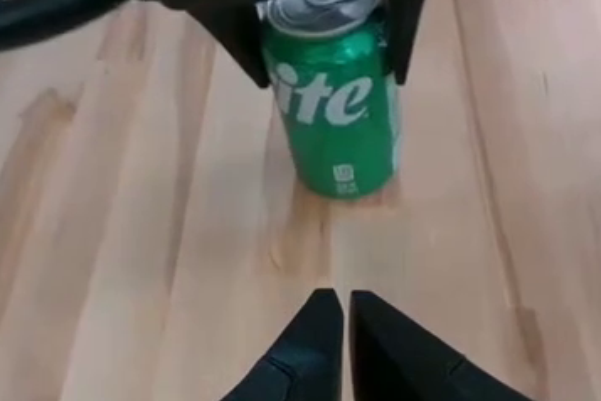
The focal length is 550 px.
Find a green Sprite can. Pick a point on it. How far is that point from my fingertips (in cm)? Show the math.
Where the fingertips would meet: at (355, 319), depth ~ 10.9 cm
Green Sprite can: at (324, 44), depth ~ 23.7 cm
Ahead = object depth - fingertip depth = 23.7 - 10.9 = 12.8 cm
Right of the fingertips ~ -0.1 cm
Down from the fingertips ~ -9.7 cm
Straight-line distance = sqrt(ahead**2 + right**2 + down**2) = sqrt(12.8**2 + (-0.1)**2 + (-9.7)**2) = 16.1 cm
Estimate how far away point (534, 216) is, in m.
0.33
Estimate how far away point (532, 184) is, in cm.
34.0
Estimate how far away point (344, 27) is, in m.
0.23
